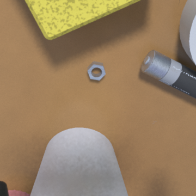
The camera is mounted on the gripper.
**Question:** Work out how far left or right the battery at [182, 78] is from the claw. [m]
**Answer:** Right 0.041 m

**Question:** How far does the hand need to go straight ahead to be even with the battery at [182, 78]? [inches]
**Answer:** 3.5 in

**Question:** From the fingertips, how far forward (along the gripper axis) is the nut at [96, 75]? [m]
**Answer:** 0.099 m

